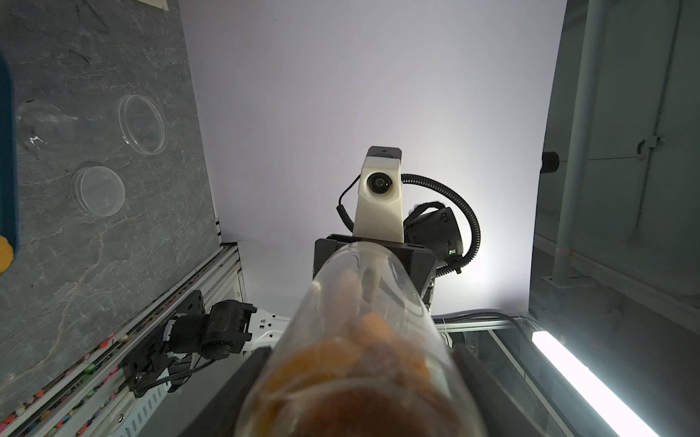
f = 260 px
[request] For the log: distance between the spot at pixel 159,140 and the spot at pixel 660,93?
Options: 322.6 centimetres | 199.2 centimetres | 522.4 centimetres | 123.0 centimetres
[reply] 322.6 centimetres
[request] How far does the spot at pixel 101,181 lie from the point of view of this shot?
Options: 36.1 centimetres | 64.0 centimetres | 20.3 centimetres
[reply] 36.1 centimetres
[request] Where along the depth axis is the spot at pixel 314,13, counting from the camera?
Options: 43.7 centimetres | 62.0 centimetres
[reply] 62.0 centimetres
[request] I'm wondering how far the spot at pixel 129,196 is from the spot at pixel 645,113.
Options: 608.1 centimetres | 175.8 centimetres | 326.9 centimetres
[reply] 326.9 centimetres
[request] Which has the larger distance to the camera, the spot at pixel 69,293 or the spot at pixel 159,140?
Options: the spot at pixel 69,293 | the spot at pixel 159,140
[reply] the spot at pixel 159,140
